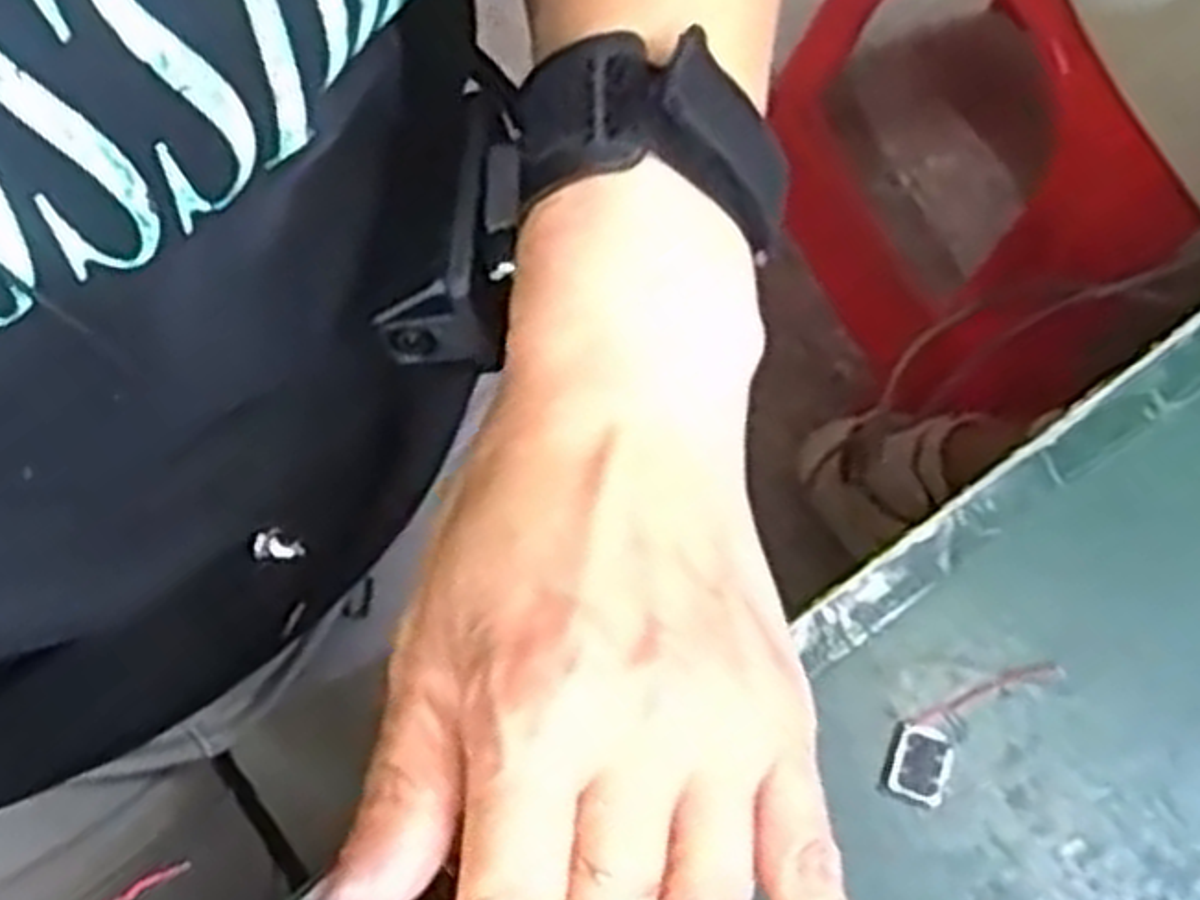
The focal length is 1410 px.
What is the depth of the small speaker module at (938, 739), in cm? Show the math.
Opposite edges: (1041, 662), (910, 805)
Real size ~ 4.4 cm
Size in pixels = sqrt((1041 - 910)**2 + (805 - 662)**2) = 194 px
Depth = focal length * real size / size in pixels = 1410 * 4.4 / 194 = 32.0 cm
